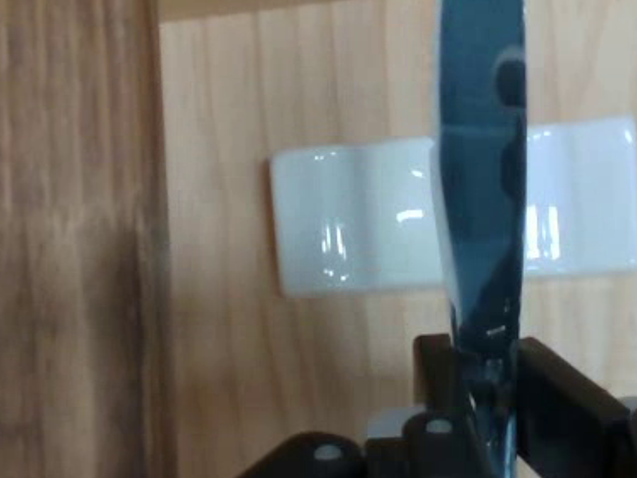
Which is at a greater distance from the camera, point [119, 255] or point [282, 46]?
point [282, 46]
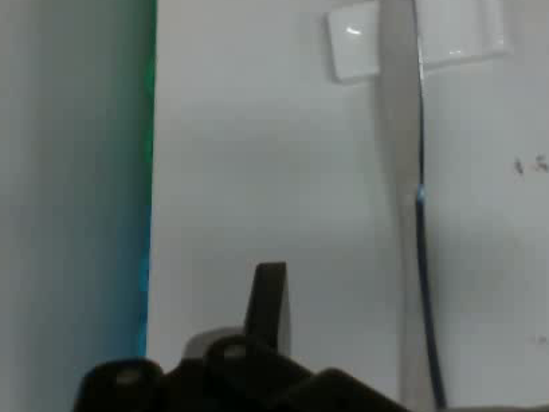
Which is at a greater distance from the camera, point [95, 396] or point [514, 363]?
point [514, 363]
